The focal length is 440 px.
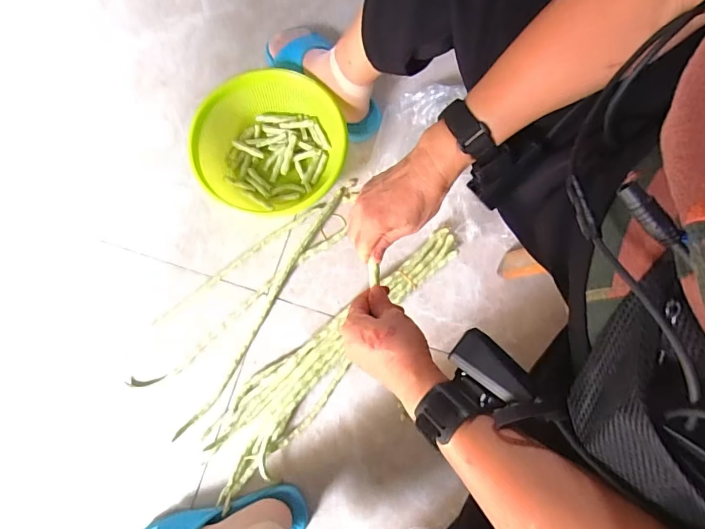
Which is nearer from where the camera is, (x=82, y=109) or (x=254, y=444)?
(x=254, y=444)

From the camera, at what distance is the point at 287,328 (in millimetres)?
723

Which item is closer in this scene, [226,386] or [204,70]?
[226,386]

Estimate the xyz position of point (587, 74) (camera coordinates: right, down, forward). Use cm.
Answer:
(18.2, -14.7, 34.1)

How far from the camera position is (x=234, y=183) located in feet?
2.397

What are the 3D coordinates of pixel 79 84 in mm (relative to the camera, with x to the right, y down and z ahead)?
(-507, -334, 814)

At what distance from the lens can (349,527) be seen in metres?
0.646

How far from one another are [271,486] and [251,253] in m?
0.357

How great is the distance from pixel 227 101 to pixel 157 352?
415 mm

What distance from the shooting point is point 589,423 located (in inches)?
11.62

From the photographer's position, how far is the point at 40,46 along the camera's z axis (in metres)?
0.832

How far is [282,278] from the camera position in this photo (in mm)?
704

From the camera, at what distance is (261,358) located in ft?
2.308

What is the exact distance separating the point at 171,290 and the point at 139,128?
30.9 centimetres

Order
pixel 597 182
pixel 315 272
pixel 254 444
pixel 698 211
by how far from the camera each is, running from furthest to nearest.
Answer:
1. pixel 315 272
2. pixel 254 444
3. pixel 597 182
4. pixel 698 211

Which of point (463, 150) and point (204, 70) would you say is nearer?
point (463, 150)

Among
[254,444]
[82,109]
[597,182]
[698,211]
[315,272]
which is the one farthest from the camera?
[82,109]

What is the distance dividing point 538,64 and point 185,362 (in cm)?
62.3

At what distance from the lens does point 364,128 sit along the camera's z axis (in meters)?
0.741

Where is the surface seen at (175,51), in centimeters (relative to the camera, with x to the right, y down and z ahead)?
(-31.8, -38.2, 78.6)

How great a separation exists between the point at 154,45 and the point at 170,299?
0.466 metres

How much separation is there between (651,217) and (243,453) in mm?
619

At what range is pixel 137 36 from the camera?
2.623 feet
